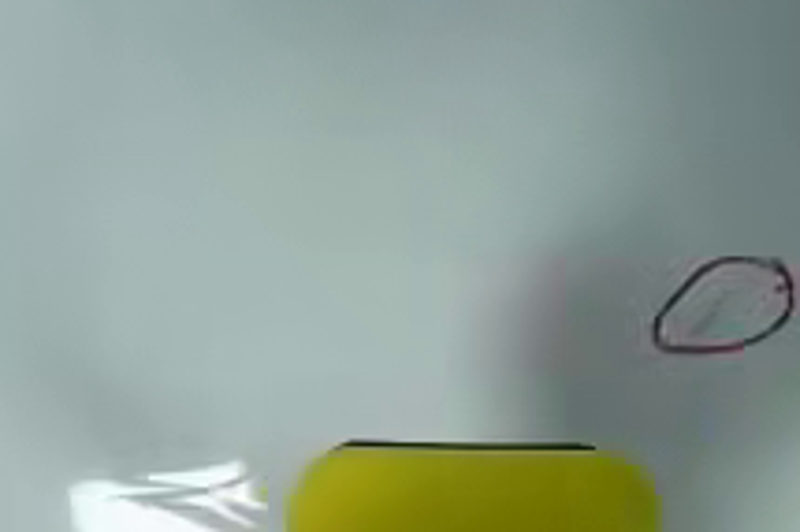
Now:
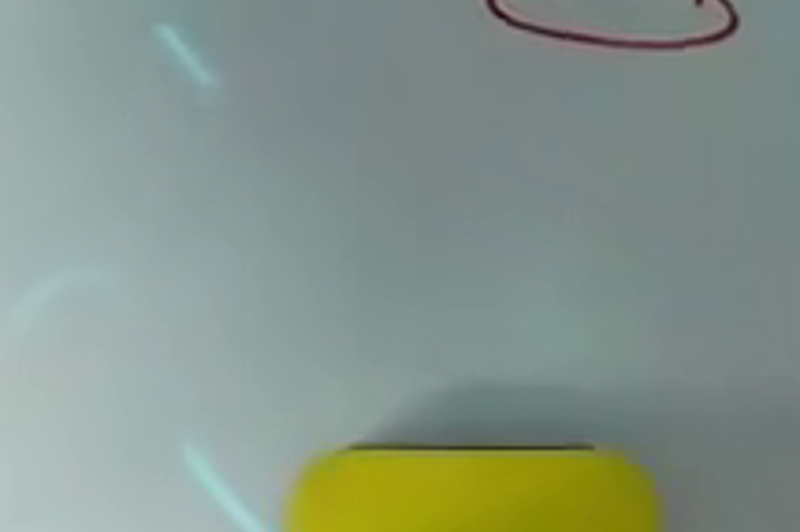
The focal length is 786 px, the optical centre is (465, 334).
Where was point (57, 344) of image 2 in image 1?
[392, 61]
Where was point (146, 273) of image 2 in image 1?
[445, 10]
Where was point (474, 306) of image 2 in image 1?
[644, 3]
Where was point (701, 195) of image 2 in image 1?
out of view
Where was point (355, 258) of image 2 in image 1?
out of view
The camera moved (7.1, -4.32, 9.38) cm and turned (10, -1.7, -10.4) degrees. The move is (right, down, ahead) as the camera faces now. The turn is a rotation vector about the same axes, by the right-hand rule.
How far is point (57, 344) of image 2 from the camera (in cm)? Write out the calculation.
Match in image 1: (392, 61)
Lens distortion: too large to triangulate
Estimated depth ≈ 13.0 cm
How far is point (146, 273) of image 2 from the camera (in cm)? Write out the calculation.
Match in image 1: (445, 10)
Lens distortion: too large to triangulate
Estimated depth ≈ 13.2 cm
